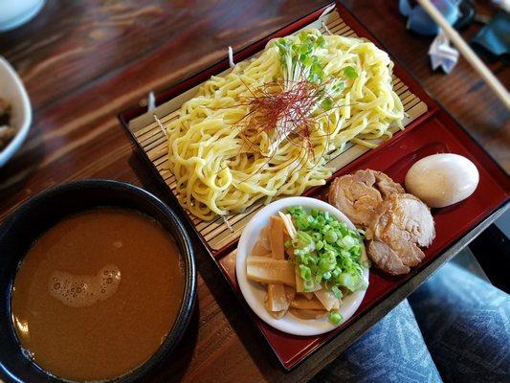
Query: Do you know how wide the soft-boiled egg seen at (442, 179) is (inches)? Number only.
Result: 1.6
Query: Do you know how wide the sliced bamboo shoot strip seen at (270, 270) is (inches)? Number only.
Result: 0.7
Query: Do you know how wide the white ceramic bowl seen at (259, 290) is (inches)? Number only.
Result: 3.9
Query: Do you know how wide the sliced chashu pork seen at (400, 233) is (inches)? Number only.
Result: 1.9
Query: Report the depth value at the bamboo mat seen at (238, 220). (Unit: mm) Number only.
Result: 564
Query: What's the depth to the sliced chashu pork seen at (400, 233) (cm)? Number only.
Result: 54.1
